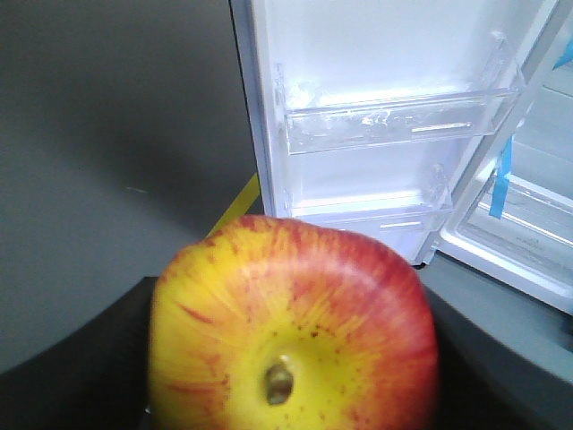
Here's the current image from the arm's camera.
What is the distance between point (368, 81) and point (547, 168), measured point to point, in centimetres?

Best guess: 84.4 centimeters.

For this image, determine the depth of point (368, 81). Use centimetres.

Somewhere near 58.2 centimeters.

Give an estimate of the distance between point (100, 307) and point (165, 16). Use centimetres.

My estimate is 123.0 centimeters.

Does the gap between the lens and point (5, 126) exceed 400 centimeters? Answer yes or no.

No

